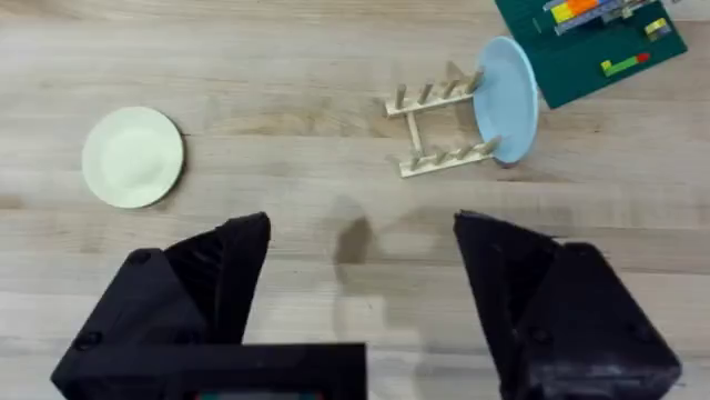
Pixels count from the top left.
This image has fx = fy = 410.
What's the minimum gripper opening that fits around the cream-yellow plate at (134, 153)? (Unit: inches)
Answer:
approximately 4.6 inches
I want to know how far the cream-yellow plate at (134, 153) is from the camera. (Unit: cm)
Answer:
approximately 45.3 centimetres
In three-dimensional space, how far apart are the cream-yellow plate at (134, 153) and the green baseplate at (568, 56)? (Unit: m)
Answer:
approximately 0.490 metres
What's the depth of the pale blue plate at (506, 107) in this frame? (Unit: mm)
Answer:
approximately 376 millimetres
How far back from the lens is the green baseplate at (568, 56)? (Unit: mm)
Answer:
approximately 441 millimetres
